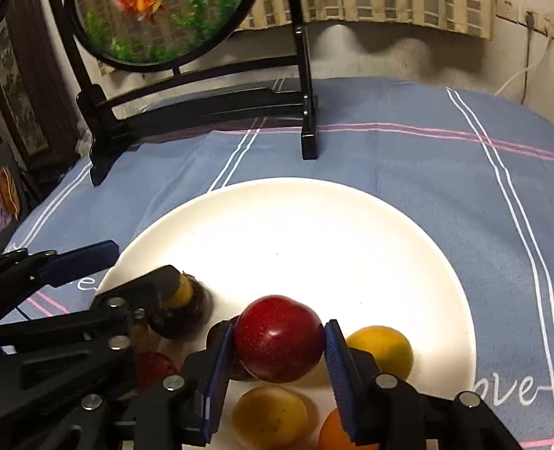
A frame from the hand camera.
Pixel (495, 217) is how far from the camera (cm)?

Depth: 19.5 cm.

From where this photo was taken, how far away is pixel (331, 209) (cm)?

Estimated at 21.2 cm.

farther from camera: pixel (358, 106) or pixel (229, 403)?

Probably pixel (358, 106).

how much further is pixel (296, 127) than pixel (402, 216) from the cam
Use cm.

Roughly 19.4 cm.

does the camera sit more than 26 cm from pixel (504, 294)
Yes or no?

No

